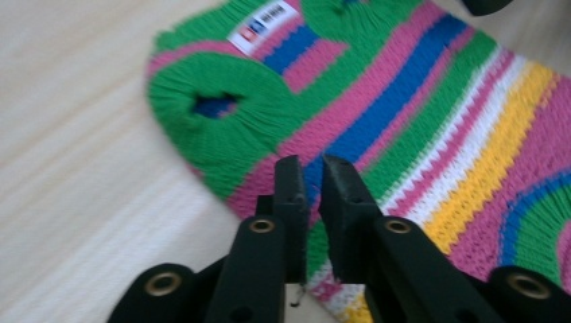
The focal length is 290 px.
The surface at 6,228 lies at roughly 123 mm from the camera.
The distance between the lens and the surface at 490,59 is 154 mm.
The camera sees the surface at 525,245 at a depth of 121 mm.
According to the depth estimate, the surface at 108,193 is 130 mm from the camera.
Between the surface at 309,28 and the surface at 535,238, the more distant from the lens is the surface at 309,28.
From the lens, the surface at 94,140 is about 138 mm away.
